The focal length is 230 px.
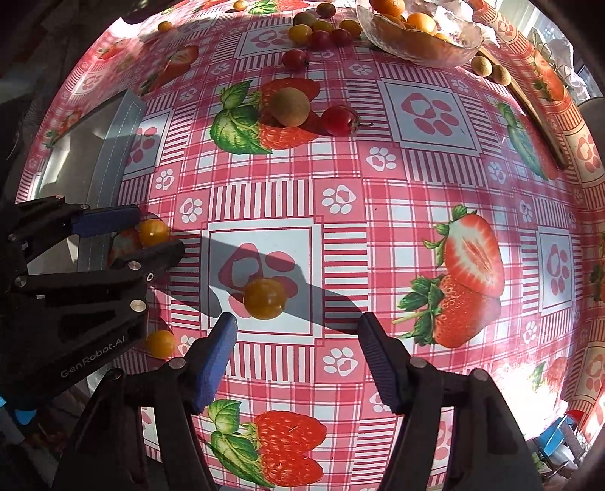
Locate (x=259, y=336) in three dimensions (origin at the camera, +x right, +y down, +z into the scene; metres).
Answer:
(-0.022, 0.047, 0.133)

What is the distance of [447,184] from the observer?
0.126m

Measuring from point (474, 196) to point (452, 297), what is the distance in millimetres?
72

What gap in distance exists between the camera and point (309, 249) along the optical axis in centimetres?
13.4

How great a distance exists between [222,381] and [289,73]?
24.2cm

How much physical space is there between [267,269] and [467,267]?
0.418 ft

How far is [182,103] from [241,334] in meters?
0.208

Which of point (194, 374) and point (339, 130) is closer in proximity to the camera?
point (194, 374)

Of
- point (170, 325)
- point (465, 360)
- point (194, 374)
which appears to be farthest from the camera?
point (170, 325)

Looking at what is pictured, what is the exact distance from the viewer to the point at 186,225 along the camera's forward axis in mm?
148

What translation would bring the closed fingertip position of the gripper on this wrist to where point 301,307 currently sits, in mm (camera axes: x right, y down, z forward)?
(1, -8, 3)

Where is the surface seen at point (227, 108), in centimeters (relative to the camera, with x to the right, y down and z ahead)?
(-5.6, -12.1, 15.4)

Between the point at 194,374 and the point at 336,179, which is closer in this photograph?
the point at 194,374

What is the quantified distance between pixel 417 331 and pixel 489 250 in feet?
0.249

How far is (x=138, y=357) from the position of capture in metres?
0.144

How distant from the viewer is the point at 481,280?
116mm

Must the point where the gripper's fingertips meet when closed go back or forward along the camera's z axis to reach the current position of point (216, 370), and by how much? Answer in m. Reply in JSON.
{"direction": "back", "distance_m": 0.048}

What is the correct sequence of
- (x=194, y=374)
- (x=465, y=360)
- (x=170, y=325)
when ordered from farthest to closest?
(x=170, y=325) > (x=465, y=360) > (x=194, y=374)

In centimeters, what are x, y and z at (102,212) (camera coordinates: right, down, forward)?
(-13.3, -3.1, 11.5)

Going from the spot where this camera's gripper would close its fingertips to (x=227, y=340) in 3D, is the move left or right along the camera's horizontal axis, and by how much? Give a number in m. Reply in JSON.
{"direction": "left", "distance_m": 0.032}

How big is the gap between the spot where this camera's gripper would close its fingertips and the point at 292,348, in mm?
17

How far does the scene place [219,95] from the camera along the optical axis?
0.158m

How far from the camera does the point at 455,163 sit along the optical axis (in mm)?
126

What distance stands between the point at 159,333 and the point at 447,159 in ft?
0.757

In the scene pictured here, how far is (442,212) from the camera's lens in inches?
4.93

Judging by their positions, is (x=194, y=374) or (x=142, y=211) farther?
(x=142, y=211)

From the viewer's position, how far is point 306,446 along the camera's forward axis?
0.120 meters
